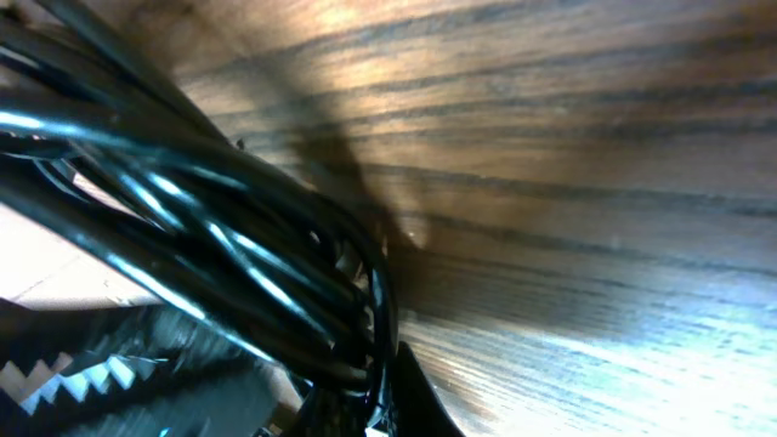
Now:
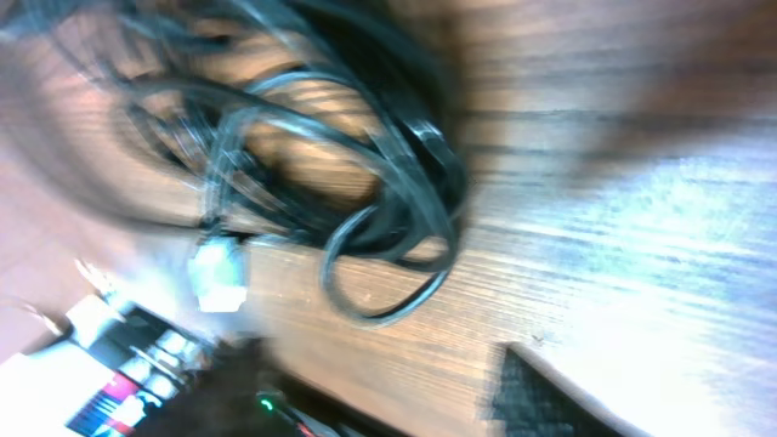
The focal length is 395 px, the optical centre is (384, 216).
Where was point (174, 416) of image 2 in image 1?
on the gripper
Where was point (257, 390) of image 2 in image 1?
on the gripper
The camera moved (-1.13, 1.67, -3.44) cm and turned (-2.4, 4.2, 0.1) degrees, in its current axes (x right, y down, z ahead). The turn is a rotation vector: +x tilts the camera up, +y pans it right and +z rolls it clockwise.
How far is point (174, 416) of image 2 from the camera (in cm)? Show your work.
Same point in image 1: it moves with the camera, so can't triangulate
Depth by eye ≈ 5.8 cm
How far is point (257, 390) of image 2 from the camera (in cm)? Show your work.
Same point in image 1: it moves with the camera, so can't triangulate
Depth by eye ≈ 7.9 cm
